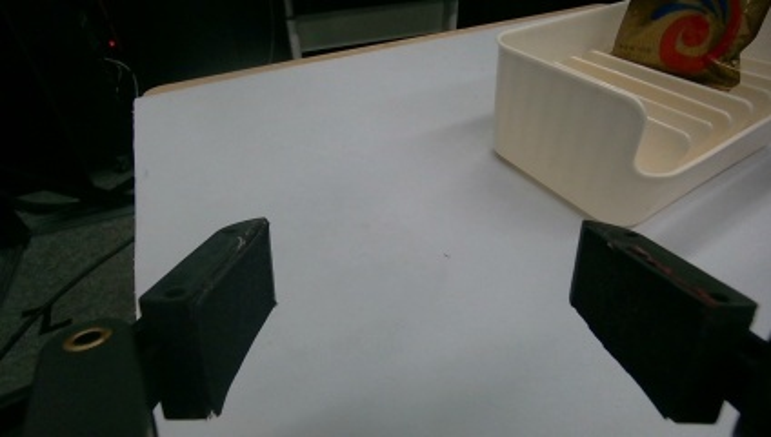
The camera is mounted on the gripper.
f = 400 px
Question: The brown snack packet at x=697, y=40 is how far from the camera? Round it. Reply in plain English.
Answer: It's roughly 29 cm from the lens.

